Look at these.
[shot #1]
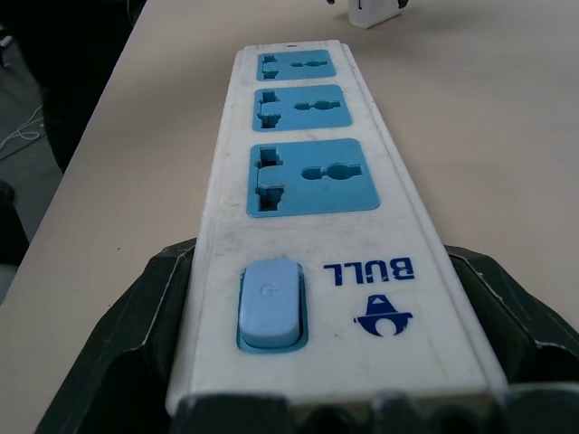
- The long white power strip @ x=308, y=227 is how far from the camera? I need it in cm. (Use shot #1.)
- Looks like 8.1 cm.
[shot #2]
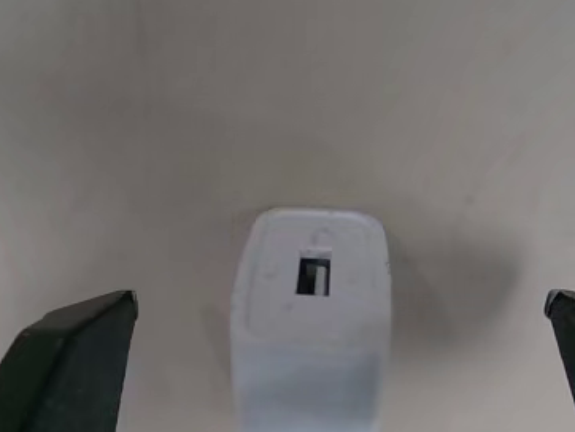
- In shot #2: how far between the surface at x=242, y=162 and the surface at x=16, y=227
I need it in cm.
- It's about 4.2 cm.
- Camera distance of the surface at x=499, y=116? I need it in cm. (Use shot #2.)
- 9.5 cm.
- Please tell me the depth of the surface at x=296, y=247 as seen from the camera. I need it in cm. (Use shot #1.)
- Maybe 7.7 cm.
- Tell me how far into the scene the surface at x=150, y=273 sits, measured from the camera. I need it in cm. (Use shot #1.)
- About 7.0 cm from the camera.
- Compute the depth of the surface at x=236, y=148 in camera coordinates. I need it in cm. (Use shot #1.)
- Roughly 11.0 cm.
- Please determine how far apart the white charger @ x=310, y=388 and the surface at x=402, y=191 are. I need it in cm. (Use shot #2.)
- Around 3.5 cm, point to point.
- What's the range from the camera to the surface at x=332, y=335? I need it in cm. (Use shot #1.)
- It's roughly 6.3 cm from the lens.
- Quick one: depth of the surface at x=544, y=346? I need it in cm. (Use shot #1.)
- The camera is 5.8 cm from the surface at x=544, y=346.
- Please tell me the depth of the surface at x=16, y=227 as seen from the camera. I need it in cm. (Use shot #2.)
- Depth: 10.9 cm.
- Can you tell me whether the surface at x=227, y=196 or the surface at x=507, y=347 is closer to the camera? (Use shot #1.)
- The surface at x=507, y=347 is in front.
